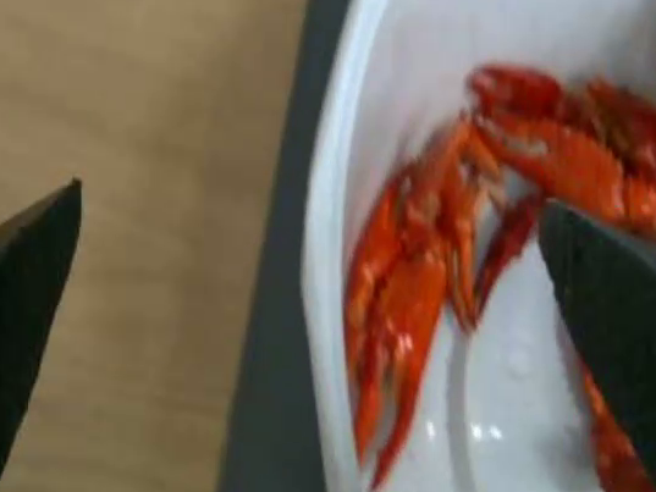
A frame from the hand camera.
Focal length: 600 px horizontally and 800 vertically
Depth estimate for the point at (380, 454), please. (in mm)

195 mm

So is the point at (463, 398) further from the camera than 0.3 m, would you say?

No

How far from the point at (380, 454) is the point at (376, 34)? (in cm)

10.2 cm

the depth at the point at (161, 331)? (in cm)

19.5 cm

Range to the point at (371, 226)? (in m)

0.205 m

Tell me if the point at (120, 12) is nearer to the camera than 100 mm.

No

